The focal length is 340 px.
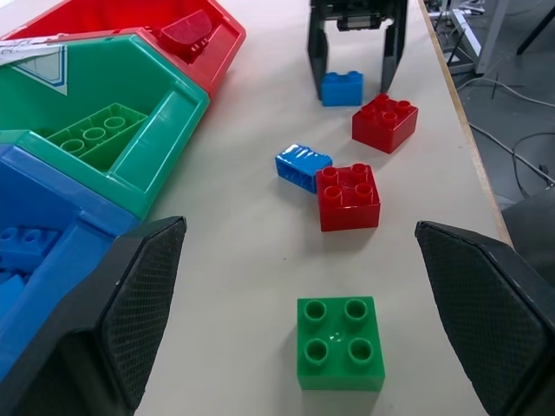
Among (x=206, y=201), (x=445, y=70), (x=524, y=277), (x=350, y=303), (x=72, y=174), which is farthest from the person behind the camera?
(x=445, y=70)

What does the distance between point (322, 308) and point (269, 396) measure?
0.043 meters

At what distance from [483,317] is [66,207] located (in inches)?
6.91

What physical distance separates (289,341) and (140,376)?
0.097 metres

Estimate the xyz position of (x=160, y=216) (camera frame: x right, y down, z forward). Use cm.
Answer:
(-7.6, 0.4, 22.5)

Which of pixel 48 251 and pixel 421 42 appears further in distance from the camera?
pixel 421 42

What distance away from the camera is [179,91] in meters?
0.250

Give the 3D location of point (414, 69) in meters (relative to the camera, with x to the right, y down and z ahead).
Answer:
(0.121, -0.123, 0.297)

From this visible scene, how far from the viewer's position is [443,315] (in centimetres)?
8.8

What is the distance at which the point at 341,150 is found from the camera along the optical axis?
0.793 ft

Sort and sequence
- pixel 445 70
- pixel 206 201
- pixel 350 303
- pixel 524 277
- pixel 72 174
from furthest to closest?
pixel 445 70 > pixel 206 201 > pixel 72 174 > pixel 350 303 > pixel 524 277

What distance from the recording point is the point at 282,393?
0.141 metres

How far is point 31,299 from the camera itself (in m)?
0.136

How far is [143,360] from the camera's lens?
7.0 centimetres

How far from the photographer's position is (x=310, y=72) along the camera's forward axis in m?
0.325

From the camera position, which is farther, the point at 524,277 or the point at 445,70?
the point at 445,70

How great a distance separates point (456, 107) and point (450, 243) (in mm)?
210

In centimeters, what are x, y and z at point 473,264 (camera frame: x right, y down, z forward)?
(4.4, 1.2, 7.6)

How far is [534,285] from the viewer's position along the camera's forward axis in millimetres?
64

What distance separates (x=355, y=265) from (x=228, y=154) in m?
0.132

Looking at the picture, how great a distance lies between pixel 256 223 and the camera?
0.209 m

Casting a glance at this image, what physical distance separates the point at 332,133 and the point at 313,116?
0.028 meters

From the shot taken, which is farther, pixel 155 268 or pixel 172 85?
pixel 172 85
